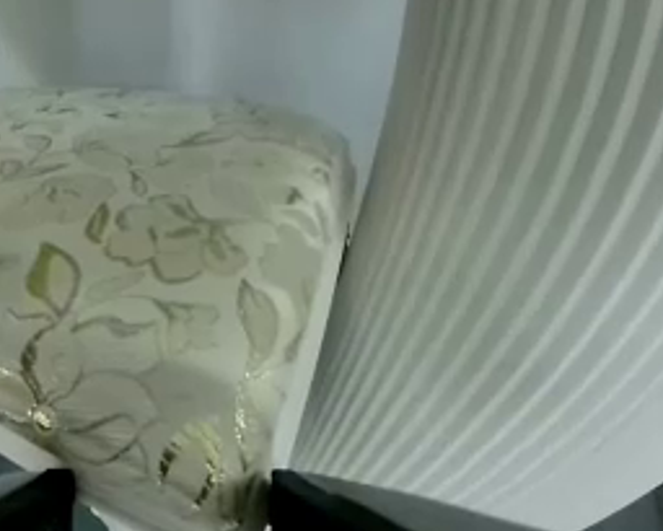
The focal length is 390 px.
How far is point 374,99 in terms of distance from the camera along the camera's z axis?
575mm

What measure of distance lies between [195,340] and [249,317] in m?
0.017

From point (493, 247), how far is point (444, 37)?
0.086m

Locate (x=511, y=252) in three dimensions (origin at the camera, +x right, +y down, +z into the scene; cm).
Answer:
(7.0, -0.5, 16.0)

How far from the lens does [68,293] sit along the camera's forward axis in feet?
0.290

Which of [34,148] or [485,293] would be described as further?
[485,293]

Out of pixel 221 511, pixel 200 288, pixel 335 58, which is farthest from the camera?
pixel 335 58

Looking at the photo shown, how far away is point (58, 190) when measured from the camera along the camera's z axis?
0.108 m

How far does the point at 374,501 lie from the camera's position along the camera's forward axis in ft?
0.258

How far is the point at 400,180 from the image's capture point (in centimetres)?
20.0

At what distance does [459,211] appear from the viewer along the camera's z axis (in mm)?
175

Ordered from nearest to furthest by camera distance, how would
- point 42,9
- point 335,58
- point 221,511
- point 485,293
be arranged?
point 221,511, point 485,293, point 42,9, point 335,58

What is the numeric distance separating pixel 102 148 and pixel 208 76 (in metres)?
0.522

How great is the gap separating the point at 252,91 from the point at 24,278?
0.569 metres

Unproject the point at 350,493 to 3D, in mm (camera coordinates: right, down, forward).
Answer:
(7, 50, 83)

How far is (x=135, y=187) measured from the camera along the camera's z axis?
0.118m

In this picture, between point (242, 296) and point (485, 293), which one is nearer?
point (242, 296)

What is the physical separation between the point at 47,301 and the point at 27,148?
79 millimetres

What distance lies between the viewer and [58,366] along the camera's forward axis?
0.079 m

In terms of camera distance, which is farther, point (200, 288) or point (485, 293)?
point (485, 293)

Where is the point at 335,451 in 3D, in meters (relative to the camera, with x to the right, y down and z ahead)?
(0.009, 0.139, 0.289)

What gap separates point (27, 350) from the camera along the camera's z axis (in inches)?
3.04

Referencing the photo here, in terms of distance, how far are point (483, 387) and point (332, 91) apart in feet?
1.631
